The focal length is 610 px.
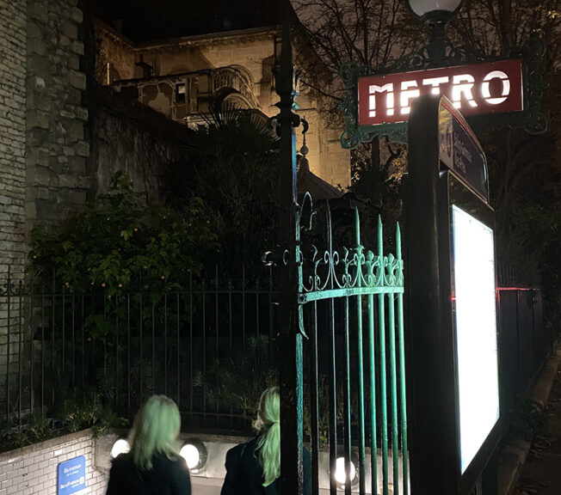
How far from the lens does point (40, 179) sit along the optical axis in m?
10.1

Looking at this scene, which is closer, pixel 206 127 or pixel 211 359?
pixel 211 359

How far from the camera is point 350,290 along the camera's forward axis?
2.31 metres

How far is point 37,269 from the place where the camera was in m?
9.29

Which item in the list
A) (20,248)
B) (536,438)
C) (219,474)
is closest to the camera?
(219,474)

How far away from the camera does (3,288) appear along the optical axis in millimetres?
9664

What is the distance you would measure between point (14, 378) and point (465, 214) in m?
9.06

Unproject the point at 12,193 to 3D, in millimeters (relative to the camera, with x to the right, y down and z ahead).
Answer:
(-4318, -866, 9781)

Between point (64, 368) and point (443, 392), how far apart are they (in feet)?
22.4

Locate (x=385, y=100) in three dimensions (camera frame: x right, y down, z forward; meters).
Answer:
(0.76, -1.07, 4.43)

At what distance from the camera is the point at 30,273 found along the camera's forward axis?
32.3ft

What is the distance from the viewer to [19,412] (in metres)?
6.36

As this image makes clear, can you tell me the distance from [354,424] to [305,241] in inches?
195

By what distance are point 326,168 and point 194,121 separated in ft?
35.0

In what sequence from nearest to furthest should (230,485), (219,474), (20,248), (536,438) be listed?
(230,485)
(219,474)
(536,438)
(20,248)

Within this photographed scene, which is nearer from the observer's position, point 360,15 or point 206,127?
point 206,127

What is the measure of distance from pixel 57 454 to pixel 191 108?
17.4 meters

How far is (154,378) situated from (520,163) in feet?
45.2

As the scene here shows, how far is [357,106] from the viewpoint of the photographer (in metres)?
4.50

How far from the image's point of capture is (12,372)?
9586mm

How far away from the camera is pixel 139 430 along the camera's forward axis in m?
3.90

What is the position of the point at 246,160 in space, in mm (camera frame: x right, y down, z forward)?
(-714, -1835, 12758)
